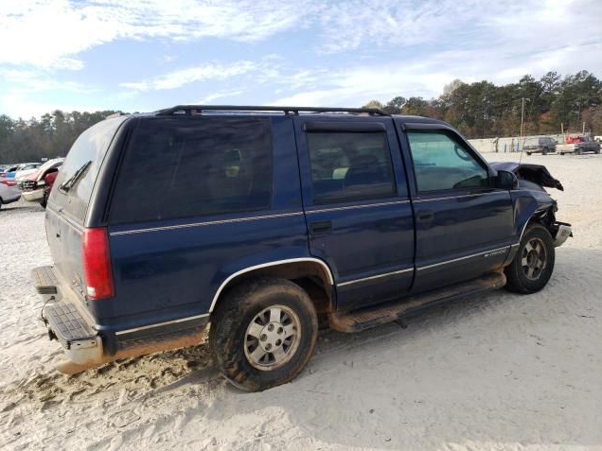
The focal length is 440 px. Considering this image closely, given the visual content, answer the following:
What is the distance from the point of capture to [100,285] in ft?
8.58

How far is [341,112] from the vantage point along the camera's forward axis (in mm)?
3765

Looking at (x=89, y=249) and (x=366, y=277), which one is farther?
(x=366, y=277)

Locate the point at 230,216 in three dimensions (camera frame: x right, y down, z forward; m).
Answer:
(-0.48, -0.06, 2.98)

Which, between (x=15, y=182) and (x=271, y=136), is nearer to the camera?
(x=271, y=136)

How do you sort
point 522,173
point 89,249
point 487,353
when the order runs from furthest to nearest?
1. point 522,173
2. point 487,353
3. point 89,249

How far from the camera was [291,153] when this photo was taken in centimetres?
330

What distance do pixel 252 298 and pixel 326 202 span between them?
92 centimetres

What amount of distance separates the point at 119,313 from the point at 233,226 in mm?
884

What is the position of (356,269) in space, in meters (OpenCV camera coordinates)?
(0.44, 0.35, 3.49)

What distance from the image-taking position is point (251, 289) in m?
3.07

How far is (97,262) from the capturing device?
8.49 ft

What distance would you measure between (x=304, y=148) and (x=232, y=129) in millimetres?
576

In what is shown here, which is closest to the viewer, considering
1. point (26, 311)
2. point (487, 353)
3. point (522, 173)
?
point (487, 353)

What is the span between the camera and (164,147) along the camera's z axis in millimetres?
2870

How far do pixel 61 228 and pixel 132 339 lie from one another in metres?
1.12

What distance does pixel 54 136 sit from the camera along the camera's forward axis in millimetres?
76547

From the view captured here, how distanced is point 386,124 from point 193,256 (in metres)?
2.07

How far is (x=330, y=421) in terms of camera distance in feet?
9.39

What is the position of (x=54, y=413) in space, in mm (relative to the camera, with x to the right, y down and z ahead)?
(-1699, 1298, 3036)

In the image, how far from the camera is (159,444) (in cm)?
268

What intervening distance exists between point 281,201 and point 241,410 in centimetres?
147

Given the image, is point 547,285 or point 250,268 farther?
point 547,285
